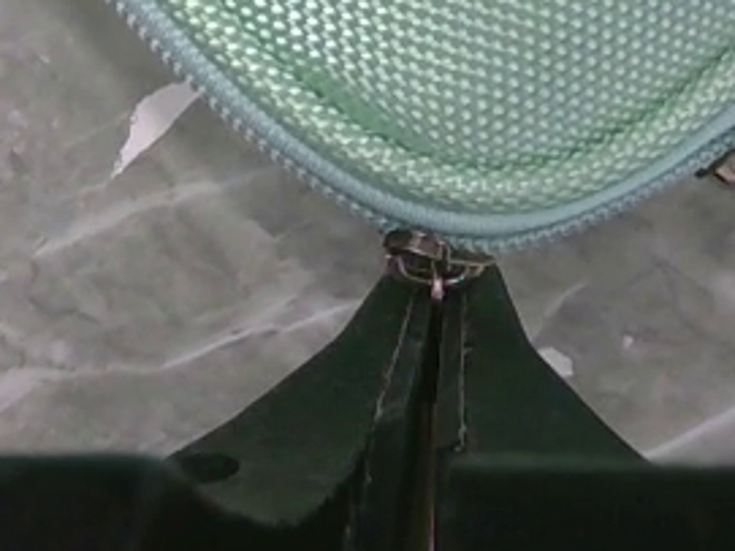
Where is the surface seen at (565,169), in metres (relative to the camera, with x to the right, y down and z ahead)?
(0.020, -0.011, 0.107)

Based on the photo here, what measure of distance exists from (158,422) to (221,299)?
2.5 cm

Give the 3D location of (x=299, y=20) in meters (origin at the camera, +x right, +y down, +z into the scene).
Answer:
(-0.006, -0.025, 0.102)

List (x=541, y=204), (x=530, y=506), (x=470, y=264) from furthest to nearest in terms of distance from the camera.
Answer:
(x=470, y=264) → (x=541, y=204) → (x=530, y=506)

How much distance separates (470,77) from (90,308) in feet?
0.381

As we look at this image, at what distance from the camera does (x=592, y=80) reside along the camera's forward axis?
4.13 inches

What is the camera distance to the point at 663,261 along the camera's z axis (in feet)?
0.680

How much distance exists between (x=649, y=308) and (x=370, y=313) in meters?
0.107

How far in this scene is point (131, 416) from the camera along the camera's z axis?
20.5 centimetres

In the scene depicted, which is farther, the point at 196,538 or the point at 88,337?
the point at 88,337

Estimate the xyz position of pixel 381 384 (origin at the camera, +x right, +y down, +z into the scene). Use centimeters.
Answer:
(0.1, 0.9, 9.7)

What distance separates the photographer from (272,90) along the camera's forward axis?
10.3 cm

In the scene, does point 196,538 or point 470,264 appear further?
point 470,264

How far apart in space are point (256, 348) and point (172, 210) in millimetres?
30

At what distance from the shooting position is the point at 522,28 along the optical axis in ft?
0.337

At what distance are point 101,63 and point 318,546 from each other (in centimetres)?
16.0

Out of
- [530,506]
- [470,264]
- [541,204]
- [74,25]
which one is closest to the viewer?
[530,506]

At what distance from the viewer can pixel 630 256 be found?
0.207 m

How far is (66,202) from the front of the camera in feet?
0.645

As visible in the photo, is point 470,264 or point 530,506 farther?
point 470,264

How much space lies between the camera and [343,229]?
20.2 centimetres

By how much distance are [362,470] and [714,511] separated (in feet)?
0.153

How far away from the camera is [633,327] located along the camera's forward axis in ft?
0.687
